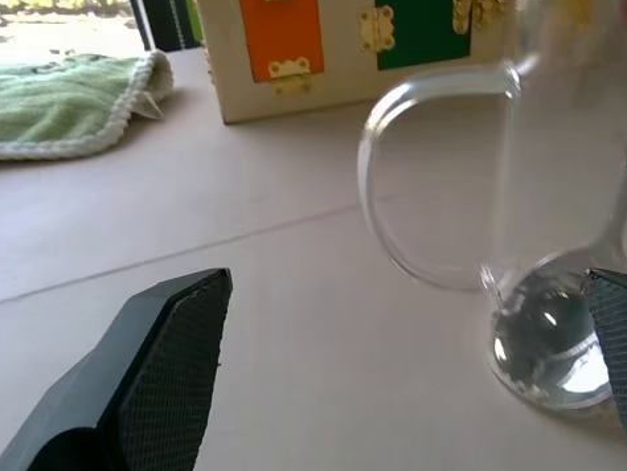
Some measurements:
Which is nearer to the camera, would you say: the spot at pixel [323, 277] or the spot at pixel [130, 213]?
spot at pixel [323, 277]

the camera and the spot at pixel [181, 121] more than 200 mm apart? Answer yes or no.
yes

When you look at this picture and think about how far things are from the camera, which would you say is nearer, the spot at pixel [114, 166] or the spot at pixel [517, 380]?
spot at pixel [517, 380]

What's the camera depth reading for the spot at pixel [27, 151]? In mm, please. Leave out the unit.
338

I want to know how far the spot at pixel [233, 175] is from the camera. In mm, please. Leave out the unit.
297

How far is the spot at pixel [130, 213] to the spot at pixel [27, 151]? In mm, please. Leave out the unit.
114

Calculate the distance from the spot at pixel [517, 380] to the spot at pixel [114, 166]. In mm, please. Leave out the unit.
266

